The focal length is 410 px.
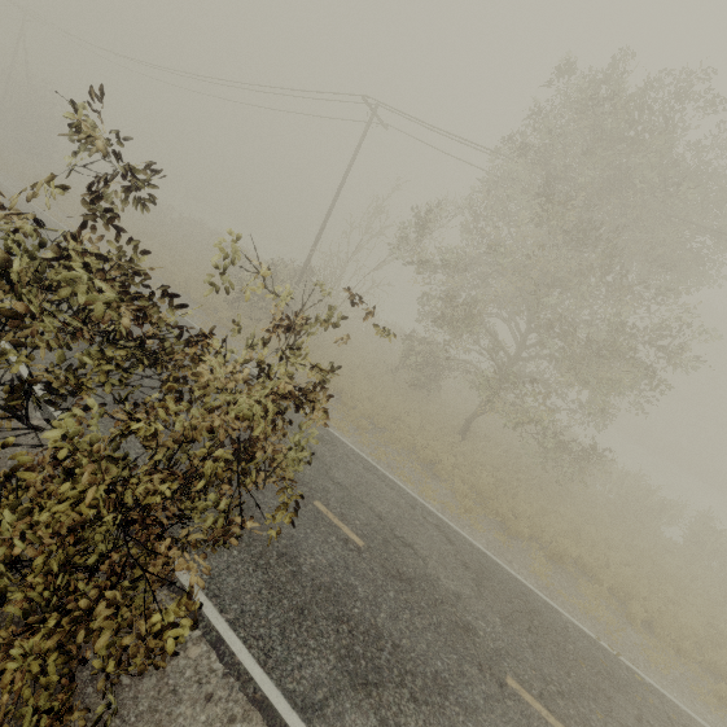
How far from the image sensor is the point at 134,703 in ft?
16.7

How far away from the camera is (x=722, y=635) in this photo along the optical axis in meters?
13.6

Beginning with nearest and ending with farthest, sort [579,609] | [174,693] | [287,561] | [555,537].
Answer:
[174,693] < [287,561] < [579,609] < [555,537]

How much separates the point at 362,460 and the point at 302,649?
6.70 m

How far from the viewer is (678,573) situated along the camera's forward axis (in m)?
15.7

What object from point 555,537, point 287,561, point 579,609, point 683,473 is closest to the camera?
point 287,561

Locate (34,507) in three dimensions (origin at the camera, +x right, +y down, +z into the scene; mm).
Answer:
(-3132, 1369, 3801)

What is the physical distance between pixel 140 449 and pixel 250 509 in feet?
9.20

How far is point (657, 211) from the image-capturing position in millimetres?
13431

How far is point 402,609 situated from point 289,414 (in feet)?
23.2

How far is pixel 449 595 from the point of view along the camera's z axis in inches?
356

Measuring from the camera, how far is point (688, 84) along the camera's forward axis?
13.0m

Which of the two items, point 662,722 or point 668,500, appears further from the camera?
point 668,500

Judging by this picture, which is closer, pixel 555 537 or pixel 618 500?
pixel 555 537

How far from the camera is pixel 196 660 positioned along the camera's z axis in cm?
582

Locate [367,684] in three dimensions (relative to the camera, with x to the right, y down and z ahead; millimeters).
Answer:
(45, 4977, 6448)

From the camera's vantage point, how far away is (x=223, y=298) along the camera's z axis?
21548mm

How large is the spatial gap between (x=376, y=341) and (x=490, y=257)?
13876mm

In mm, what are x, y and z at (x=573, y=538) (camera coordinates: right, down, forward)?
(6863, 5757, 13999)
